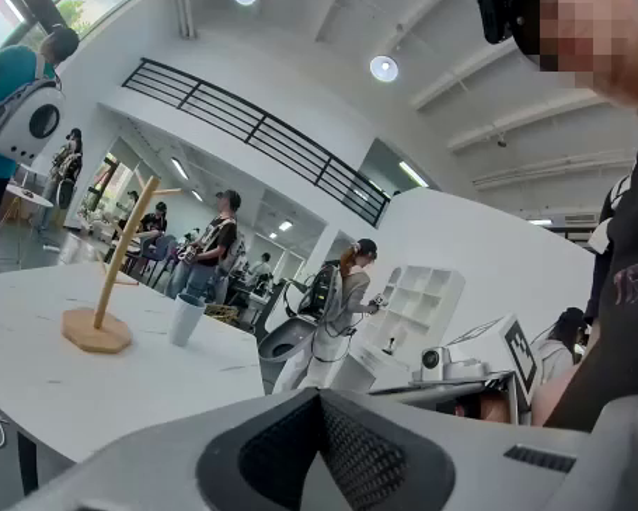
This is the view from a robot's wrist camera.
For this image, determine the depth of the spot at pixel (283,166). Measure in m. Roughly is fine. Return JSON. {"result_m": 3.74}
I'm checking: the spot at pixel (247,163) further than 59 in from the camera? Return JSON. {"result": true}
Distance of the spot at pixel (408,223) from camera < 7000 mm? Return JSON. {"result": true}
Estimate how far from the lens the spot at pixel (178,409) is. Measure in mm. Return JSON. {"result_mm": 260}
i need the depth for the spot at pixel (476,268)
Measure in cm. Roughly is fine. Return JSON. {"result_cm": 199}
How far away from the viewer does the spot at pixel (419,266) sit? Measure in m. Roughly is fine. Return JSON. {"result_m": 2.49}
